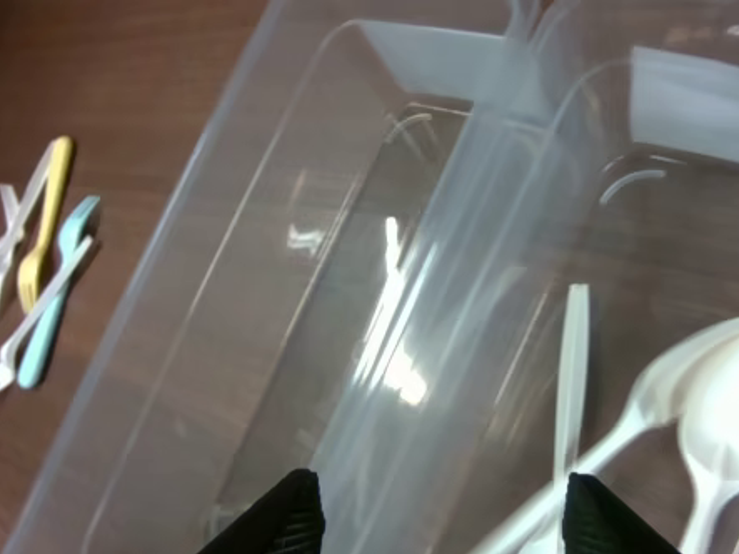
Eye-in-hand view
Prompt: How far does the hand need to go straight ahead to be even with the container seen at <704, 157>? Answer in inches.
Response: 6.6 in

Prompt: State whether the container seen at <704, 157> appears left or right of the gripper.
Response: right

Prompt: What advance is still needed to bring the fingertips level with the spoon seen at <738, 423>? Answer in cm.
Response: 9.4 cm

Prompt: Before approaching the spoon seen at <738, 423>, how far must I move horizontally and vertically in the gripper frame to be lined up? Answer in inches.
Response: 4.4 in right, then 2.2 in down

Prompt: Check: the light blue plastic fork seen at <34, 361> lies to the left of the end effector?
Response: yes

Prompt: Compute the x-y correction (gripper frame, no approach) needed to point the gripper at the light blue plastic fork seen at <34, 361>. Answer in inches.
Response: 12.3 in left, then 5.6 in down

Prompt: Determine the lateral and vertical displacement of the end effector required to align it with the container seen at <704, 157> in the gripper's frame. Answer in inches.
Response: 4.4 in right, then 1.2 in up

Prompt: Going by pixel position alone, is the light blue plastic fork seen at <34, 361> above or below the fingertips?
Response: above

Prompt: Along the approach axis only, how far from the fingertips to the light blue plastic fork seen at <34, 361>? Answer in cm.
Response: 27.7 cm

